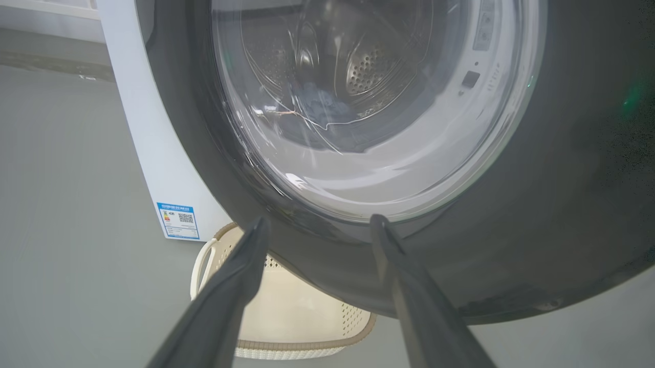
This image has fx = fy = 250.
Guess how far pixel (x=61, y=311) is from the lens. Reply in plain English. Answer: Roughly 0.398 meters.
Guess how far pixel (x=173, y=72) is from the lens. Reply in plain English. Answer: Roughly 0.292 meters.
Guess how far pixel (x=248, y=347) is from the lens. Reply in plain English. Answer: Roughly 0.345 meters.
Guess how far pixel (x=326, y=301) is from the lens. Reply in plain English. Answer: Roughly 0.529 meters.
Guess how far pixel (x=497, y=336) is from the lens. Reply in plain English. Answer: Roughly 0.523 meters.
